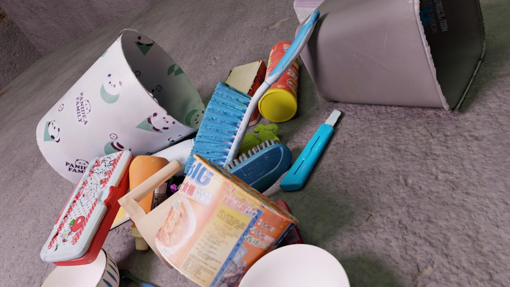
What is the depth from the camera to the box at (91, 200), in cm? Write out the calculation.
Edge pixels: (121, 151), (59, 262)
Physical size across the line of sight ~ 19.6 cm
Size in pixels = sqrt((121 - 59)**2 + (262 - 151)**2) = 127 px
Focal length ~ 370 px
Depth = focal length * physical size / size in pixels = 370 * 19.6 / 127 = 57.1 cm
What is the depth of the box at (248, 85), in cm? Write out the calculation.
Edge pixels: (258, 60), (249, 125)
Physical size across the line of sight ~ 14.1 cm
Size in pixels = sqrt((258 - 249)**2 + (125 - 60)**2) = 66 px
Depth = focal length * physical size / size in pixels = 370 * 14.1 / 66 = 79.0 cm
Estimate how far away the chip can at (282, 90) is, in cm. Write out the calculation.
Edge pixels: (290, 42), (273, 121)
Physical size across the line of sight ~ 16.6 cm
Size in pixels = sqrt((290 - 273)**2 + (121 - 42)**2) = 81 px
Depth = focal length * physical size / size in pixels = 370 * 16.6 / 81 = 75.8 cm
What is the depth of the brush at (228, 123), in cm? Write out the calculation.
Edge pixels: (315, 10), (218, 165)
Physical size across the line of sight ~ 29.0 cm
Size in pixels = sqrt((315 - 218)**2 + (165 - 10)**2) = 183 px
Depth = focal length * physical size / size in pixels = 370 * 29.0 / 183 = 58.6 cm
